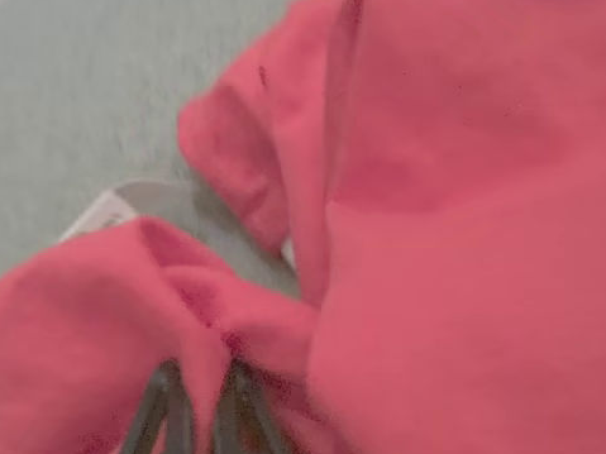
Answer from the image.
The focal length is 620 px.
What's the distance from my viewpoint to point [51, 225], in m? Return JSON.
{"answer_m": 0.164}
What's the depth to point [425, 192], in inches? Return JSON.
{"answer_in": 5.0}
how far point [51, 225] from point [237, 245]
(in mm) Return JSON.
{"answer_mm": 53}
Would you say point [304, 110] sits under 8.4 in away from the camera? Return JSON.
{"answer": true}
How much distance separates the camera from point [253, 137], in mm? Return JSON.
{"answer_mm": 146}
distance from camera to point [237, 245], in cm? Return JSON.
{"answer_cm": 15.5}
